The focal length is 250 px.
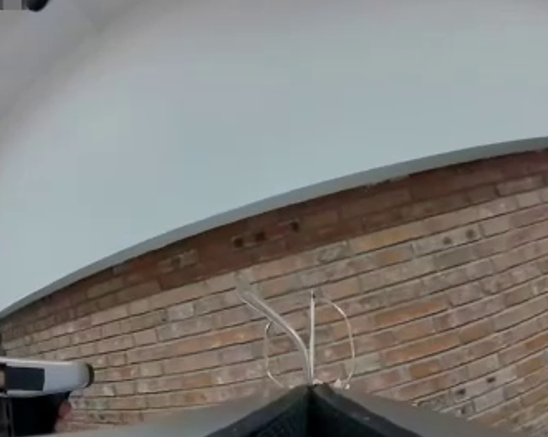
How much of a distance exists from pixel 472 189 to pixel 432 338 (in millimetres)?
507

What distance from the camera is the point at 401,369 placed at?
57.2 centimetres

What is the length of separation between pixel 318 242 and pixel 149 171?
24.03 inches

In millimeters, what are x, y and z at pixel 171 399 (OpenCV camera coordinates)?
(-384, 611, 723)

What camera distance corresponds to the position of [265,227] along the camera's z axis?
2.682ft

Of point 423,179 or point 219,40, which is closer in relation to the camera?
point 423,179

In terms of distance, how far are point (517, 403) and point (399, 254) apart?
2.105 ft

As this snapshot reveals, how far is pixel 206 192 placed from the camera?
0.749 metres

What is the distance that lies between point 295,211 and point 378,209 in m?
0.263

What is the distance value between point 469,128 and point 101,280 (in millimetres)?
1436

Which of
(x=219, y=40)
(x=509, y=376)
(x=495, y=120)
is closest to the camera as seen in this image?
(x=509, y=376)

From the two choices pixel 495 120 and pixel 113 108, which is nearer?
pixel 495 120

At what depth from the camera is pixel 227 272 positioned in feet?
2.642

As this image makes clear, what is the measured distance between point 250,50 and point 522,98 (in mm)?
1001

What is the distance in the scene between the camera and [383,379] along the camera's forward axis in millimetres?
577

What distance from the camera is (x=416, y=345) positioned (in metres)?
0.583

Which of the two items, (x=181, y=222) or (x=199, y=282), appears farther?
(x=199, y=282)

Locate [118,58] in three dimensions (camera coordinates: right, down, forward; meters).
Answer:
(-0.828, -0.850, 1.166)

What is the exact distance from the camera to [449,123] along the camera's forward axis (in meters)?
0.631

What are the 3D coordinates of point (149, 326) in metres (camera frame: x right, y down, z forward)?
(-0.460, 0.373, 0.825)

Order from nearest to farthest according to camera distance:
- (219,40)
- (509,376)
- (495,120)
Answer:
(509,376) < (495,120) < (219,40)

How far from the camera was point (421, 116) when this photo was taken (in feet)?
2.162

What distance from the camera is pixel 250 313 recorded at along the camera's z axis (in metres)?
0.744
